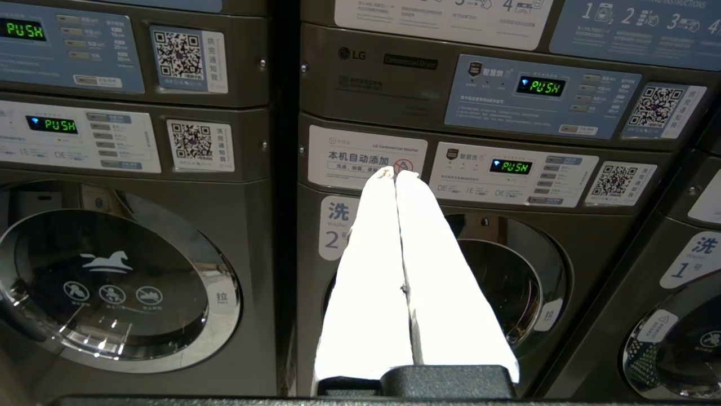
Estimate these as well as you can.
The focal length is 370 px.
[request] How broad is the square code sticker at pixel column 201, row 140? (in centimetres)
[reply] Roughly 10.0 centimetres
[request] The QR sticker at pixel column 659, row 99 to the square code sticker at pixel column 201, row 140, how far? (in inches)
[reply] Roughly 28.8 inches
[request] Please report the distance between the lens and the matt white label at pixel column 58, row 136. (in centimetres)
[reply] Roughly 57.9 centimetres
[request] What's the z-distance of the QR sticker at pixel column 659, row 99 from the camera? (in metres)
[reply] Roughly 0.572 metres
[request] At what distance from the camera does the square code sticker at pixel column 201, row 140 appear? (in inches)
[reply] Roughly 23.7 inches
